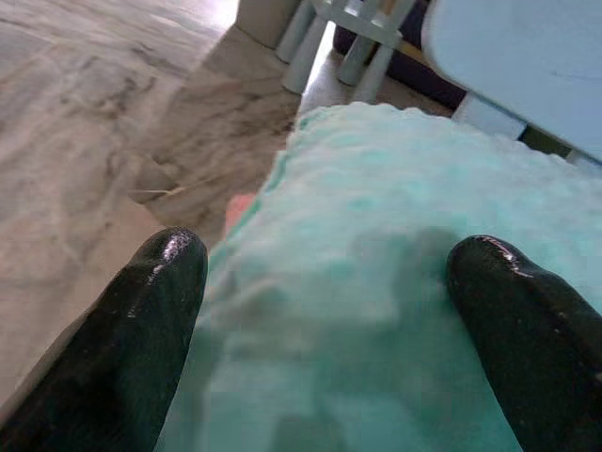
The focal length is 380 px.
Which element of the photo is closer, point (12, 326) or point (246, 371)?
point (246, 371)

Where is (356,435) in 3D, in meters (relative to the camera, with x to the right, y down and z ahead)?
(0.011, 0.044, 0.081)

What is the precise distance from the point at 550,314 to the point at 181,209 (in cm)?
75.8

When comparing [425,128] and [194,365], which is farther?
[425,128]

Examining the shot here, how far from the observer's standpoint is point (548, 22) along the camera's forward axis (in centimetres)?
24.9

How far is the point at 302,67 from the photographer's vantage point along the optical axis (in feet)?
4.14

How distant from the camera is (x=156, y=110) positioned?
0.94 m

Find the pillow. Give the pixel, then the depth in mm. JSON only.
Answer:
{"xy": [376, 311], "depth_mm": 97}

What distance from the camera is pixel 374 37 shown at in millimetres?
1236

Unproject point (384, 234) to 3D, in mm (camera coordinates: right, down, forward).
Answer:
(23, 2, 115)

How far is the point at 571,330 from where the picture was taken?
0.06 metres

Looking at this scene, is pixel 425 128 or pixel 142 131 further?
pixel 142 131

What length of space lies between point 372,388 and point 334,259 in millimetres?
34

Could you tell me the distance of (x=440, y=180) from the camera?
15.1 cm

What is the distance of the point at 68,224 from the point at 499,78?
65.3cm

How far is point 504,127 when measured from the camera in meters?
0.29

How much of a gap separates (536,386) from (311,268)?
0.06 meters

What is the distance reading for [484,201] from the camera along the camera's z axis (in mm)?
142
